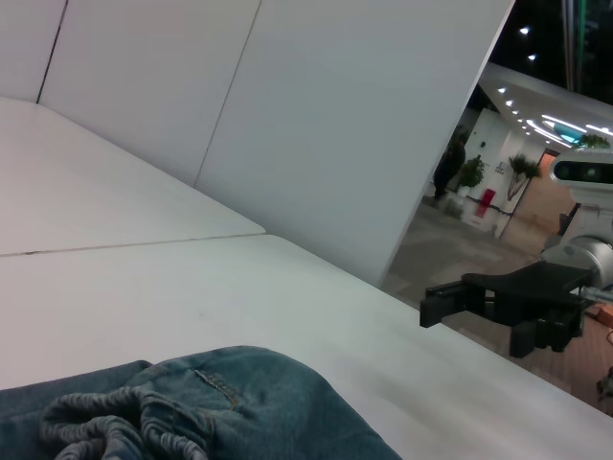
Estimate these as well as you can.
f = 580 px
Q1. Distance of the waistband at (x=106, y=425) from the lens, in centimeters? Leave out the unit.
A1. 27.9

Q2. How far does the point at (x=314, y=90) sit from the waistband at (x=106, y=425), in centimeters? Leave out the unit.
A2. 73.3

Q3. What's the distance from my viewpoint to the point at (x=270, y=347), in centimeters? Leave out the unit.
A3. 54.4

Q4. Guess how far the point at (x=475, y=139) is from the lens. Measure in centimeters. Leave out the unit.
A4. 495.0

Q5. How far away does the point at (x=506, y=390) sit from the point where this was shot, in centimeters? Leave out the unit.
A5. 68.7

Q6. The point at (x=384, y=59) vs the point at (x=516, y=169): is the first one farther from the camera? Return a boolean.
A6. false

